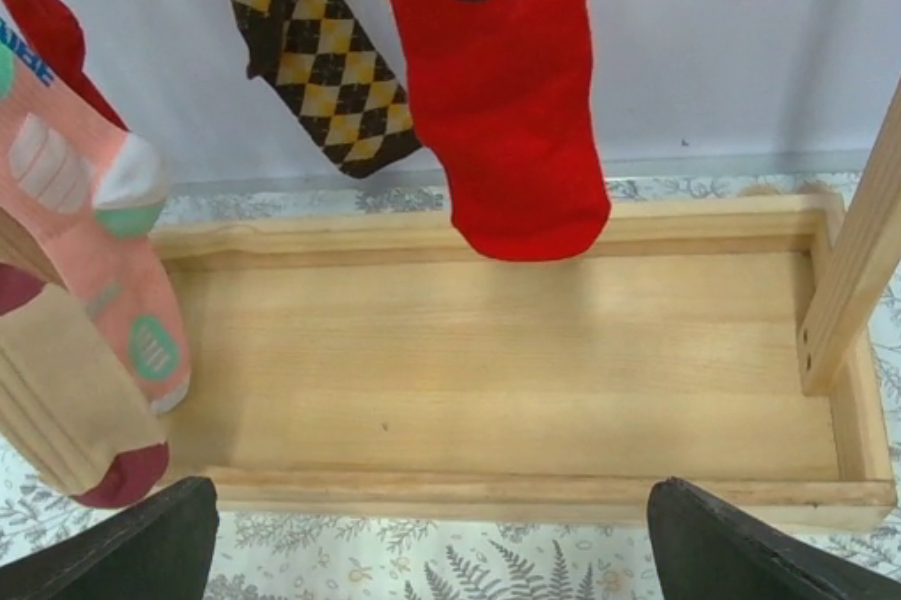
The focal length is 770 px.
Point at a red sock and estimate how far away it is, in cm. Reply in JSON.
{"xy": [498, 53], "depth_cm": 29.9}
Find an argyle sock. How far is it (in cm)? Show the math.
Pixel: (315, 59)
Endpoints: (273, 89), (364, 31)
Size in the image = √((364 - 273)² + (89 - 31)²) = 108 px
True size ≈ 7.4 cm
Depth = focal length × true size / size in the image = 770 × 7.4 / 108 = 52.8 cm
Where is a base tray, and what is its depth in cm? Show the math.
Pixel: (436, 384)
Endpoints: (192, 391), (869, 360)
Size in the image = √((869 - 192)² + (391 - 360)²) = 678 px
True size ≈ 49.1 cm
Depth = focal length × true size / size in the image = 770 × 49.1 / 678 = 55.8 cm
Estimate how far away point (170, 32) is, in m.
0.608
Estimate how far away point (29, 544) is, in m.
0.590
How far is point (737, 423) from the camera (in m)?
0.526
